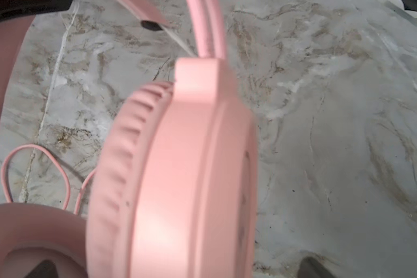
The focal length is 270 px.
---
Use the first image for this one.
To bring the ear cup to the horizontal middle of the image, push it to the right.
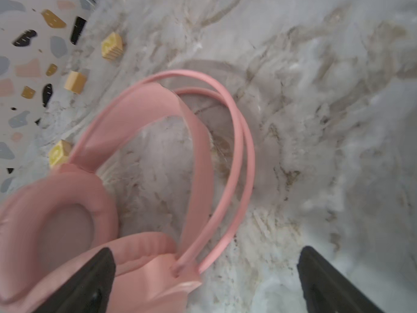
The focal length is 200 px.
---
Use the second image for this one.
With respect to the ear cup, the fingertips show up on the right side of the frame.
